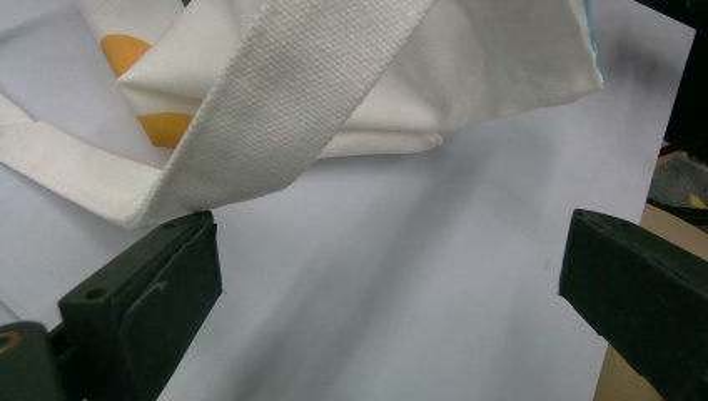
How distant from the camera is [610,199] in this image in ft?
0.696

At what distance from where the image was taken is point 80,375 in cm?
5.7

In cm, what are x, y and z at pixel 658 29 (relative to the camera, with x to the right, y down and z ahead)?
(28.3, -15.9, 33.4)

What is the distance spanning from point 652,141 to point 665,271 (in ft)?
0.791

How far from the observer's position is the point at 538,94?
0.163 m

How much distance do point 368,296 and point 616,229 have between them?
10.1 centimetres

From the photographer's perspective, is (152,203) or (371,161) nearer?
(152,203)

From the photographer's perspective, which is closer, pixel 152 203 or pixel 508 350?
pixel 152 203

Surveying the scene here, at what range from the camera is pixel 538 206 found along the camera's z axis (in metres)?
0.200

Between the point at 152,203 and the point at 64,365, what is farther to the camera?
the point at 152,203

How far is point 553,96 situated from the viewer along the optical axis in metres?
0.161

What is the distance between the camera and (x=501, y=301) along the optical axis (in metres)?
0.168

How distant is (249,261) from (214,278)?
7.2cm

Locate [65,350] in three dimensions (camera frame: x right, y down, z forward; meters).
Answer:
(-0.045, 0.023, 0.056)

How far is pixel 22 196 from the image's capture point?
0.497ft

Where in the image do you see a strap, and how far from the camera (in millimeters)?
[276, 117], 66 millimeters

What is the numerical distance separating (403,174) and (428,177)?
14 millimetres

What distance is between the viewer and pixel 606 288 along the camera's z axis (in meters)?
0.076
